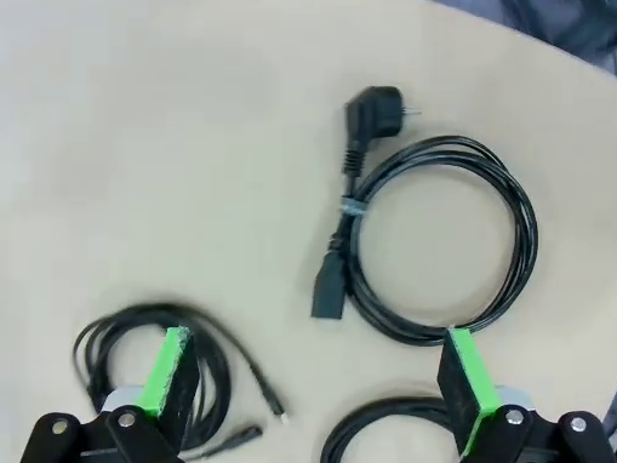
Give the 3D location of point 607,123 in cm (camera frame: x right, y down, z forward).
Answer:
(26.0, -9.4, 31.0)

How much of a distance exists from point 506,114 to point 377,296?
0.177 m

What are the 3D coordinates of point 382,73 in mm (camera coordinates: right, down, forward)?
(57, -122, 320)

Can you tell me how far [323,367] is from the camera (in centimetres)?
33.9

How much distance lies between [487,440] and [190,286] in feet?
0.926

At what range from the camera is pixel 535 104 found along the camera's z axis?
1.029 ft

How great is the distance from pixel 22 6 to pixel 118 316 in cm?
32.5

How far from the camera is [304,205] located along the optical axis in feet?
1.084

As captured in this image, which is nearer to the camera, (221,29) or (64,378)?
(221,29)

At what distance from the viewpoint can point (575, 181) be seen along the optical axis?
31.6cm

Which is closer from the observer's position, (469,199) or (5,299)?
(469,199)

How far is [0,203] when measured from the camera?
1.137ft

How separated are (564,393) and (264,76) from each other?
0.376m

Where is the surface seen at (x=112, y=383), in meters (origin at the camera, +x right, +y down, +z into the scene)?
(-0.176, 0.137, 0.352)

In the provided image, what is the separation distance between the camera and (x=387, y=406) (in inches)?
12.77

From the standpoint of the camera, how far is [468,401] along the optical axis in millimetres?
116

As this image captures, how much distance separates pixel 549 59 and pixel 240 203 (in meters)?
0.283

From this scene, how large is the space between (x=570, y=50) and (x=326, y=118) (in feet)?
3.327

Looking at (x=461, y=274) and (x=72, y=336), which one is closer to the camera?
(x=461, y=274)

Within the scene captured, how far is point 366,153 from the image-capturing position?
0.308 metres

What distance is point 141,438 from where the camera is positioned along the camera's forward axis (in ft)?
0.313
